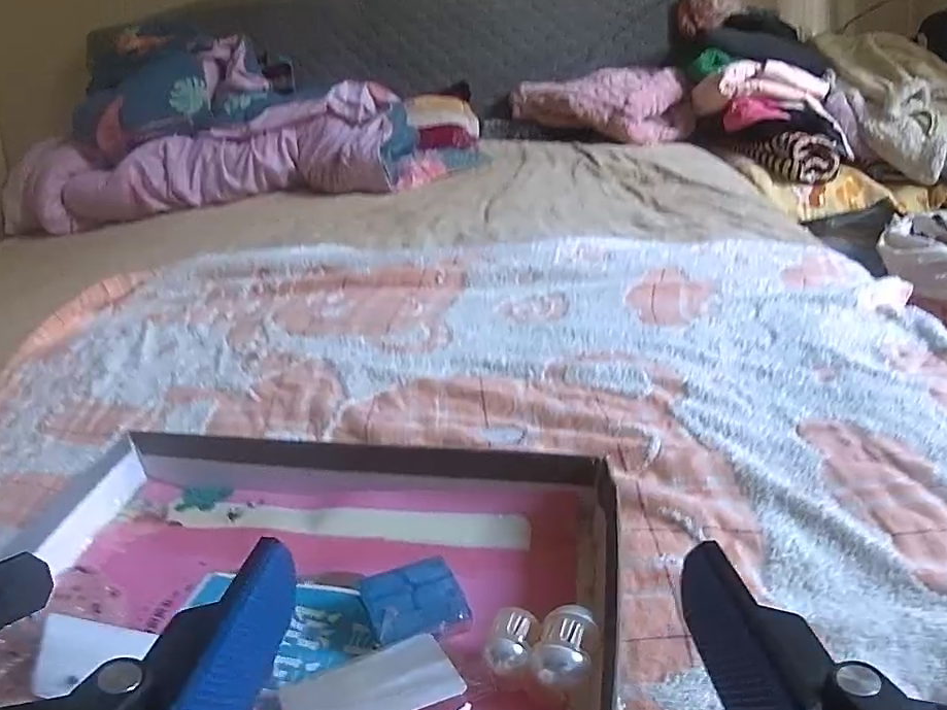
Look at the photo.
Ignore everything else; how wide is the blue block located at column 416, row 597?
Options: 21 millimetres | 82 millimetres | 42 millimetres

42 millimetres

